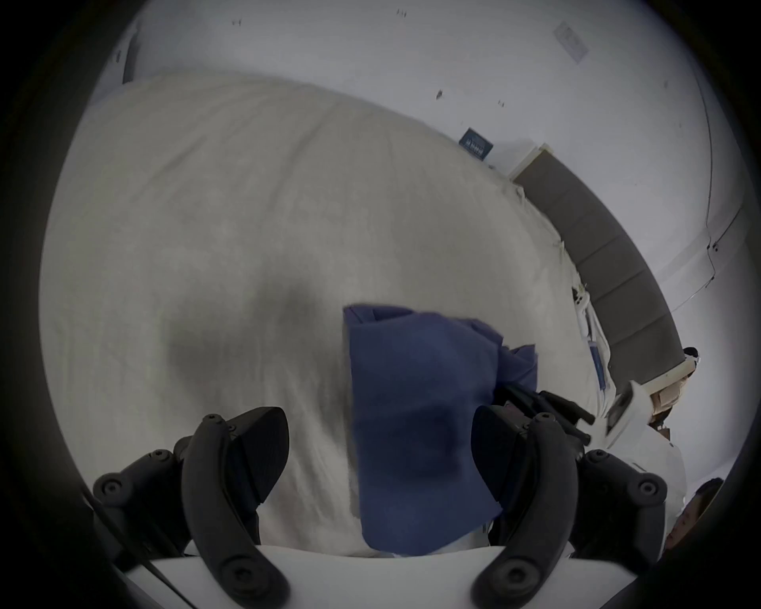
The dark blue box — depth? approximately 35.2 inches
